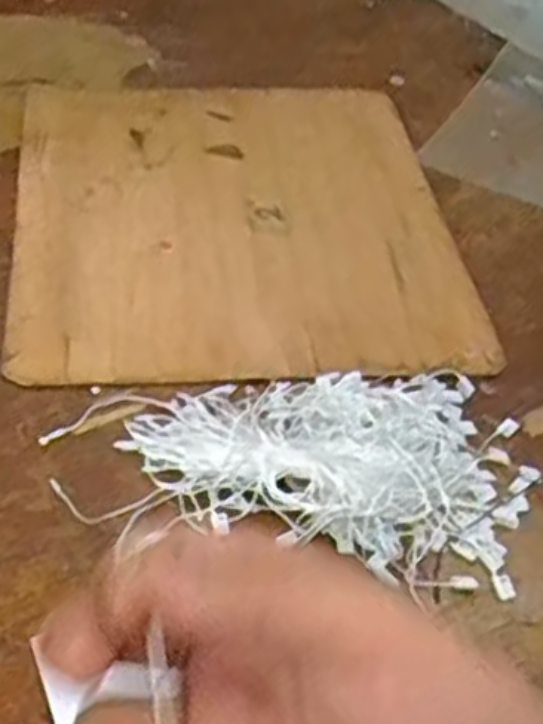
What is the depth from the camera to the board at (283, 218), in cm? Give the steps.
Edges: (2, 341), (502, 344)
Physical span parallel to the image plane ≈ 29.2 cm
Span in the image = √((502 - 2)² + (344 - 341)²) = 500 px
Focal length ≈ 980 px
Depth = focal length · physical span / span in the image = 980 · 29.2 / 500 = 57.2 cm
